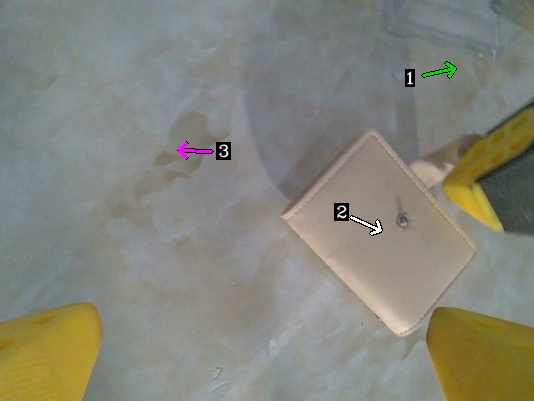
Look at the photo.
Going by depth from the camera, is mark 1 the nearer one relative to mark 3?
No
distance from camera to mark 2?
18.8 cm
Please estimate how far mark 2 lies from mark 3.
12.2 cm
